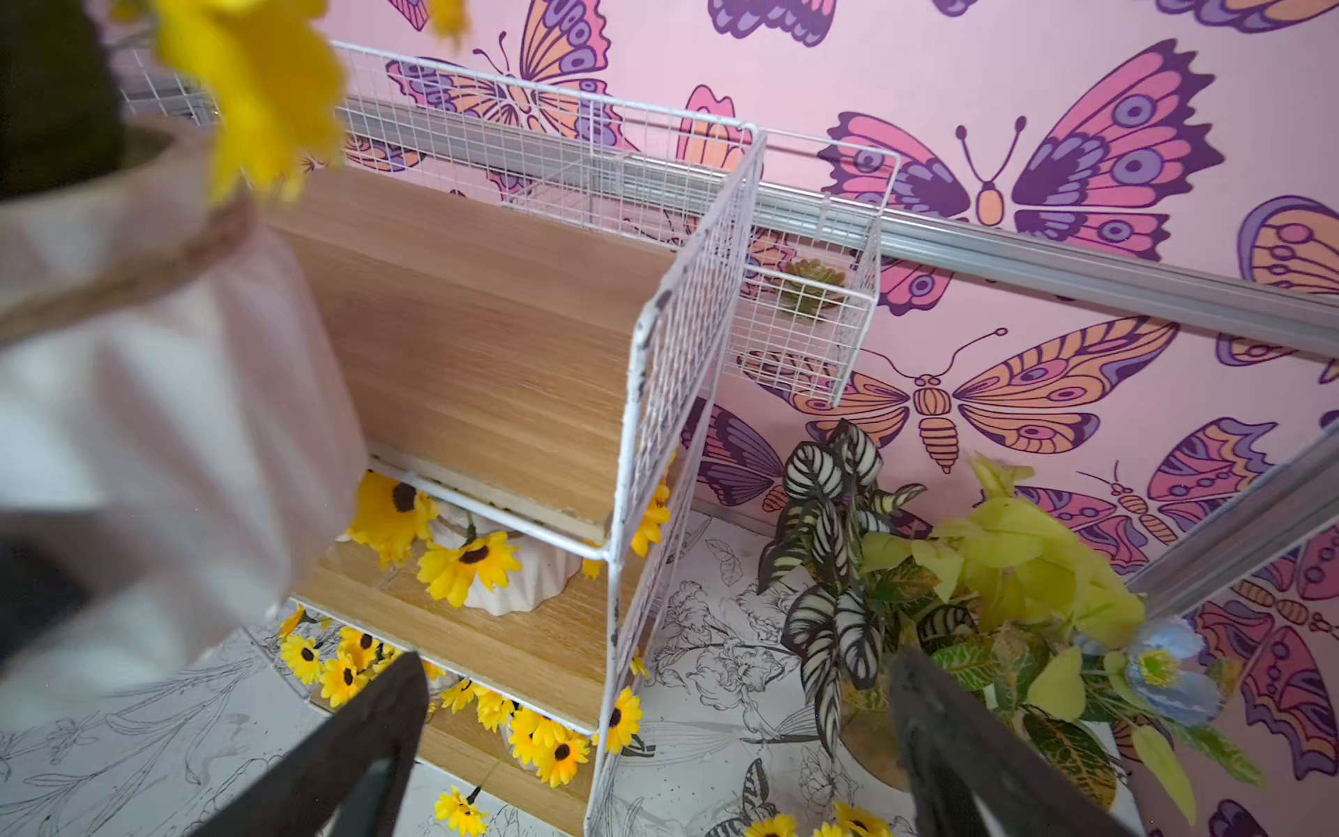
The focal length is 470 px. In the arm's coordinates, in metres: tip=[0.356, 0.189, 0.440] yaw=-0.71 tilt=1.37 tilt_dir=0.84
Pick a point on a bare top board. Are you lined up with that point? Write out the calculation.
Bare top board: pixel (471, 325)
Spot straight below the gripper: (656, 711)
Error right in the image ≈ -0.081 m
Error up in the image ≈ 0.135 m
Image right, in the arm's axes = (cos(yaw), sin(yaw)) = (cos(-0.71), sin(-0.71)) = (0.758, -0.652)
Image up, in the arm's axes = (-sin(yaw), cos(yaw)) = (0.652, 0.758)
Move = error right × image right + error up × image up = -0.081 × (0.758, -0.652) + 0.135 × (0.652, 0.758) = (0.027, 0.155) m
New position = tip + move = (0.356, 0.189) + (0.027, 0.155) = (0.383, 0.344) m
Length of the move = √(0.027² + 0.155²) = 0.157 m
Lined up (within 0.02 m)? 0.157 ≥ 0.02, so no
